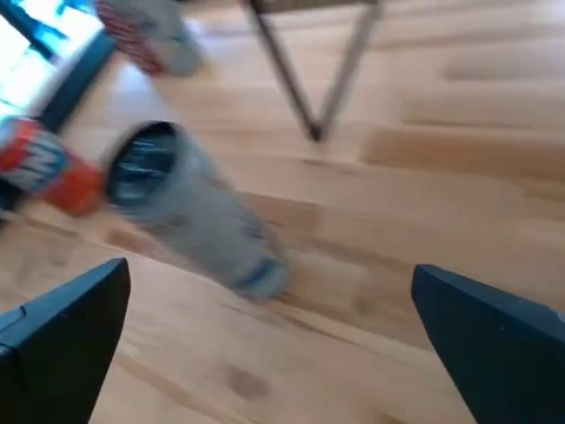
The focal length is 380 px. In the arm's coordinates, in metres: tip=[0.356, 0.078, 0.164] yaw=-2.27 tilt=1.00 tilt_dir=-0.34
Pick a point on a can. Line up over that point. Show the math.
Can: at (20, 151)
Spot straight below the gripper: (393, 368)
Gap right in the image ≈ -0.291 m
Gap up in the image ≈ 0.203 m
Image right, in the arm's axes = (cos(yaw), sin(yaw)) = (cos(-2.27), sin(-2.27)) = (-0.644, -0.765)
Image up, in the arm's axes = (-sin(yaw), cos(yaw)) = (0.765, -0.644)
Move = gap right · image right + gap up · image up = -0.291 · (-0.644, -0.765) + 0.203 · (0.765, -0.644) = (0.343, 0.092) m
Target = tip + move = (0.356, 0.078) + (0.343, 0.092) = (0.699, 0.170) m
Length of the move = √(0.343² + 0.092²) = 0.355 m
Lined up already (within 0.02 m)? 0.355 ≥ 0.02, so no
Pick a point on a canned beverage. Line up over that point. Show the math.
Canned beverage: at (170, 192)
Spot straight below the gripper: (393, 368)
Gap right in the image ≈ -0.064 m
Gap up in the image ≈ 0.062 m
Image right, in the arm's axes = (cos(yaw), sin(yaw)) = (cos(-2.27), sin(-2.27)) = (-0.644, -0.765)
Image up, in the arm's axes = (-sin(yaw), cos(yaw)) = (0.765, -0.644)
Move = gap right · image right + gap up · image up = -0.064 · (-0.644, -0.765) + 0.062 · (0.765, -0.644) = (0.089, 0.009) m
Target = tip + move = (0.356, 0.078) + (0.089, 0.009) = (0.445, 0.087) m
Length of the move = √(0.089² + 0.009²) = 0.089 m
Lined up already (within 0.02 m)? 0.089 ≥ 0.02, so no
